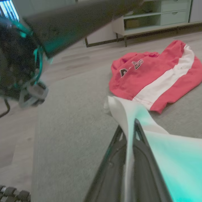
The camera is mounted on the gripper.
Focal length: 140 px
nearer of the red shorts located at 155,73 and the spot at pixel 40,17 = spot at pixel 40,17
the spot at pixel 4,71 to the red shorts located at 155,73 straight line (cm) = 26.4
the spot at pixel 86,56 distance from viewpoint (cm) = 184.6
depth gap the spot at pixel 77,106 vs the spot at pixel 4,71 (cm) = 21.1
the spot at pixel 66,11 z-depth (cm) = 8.7
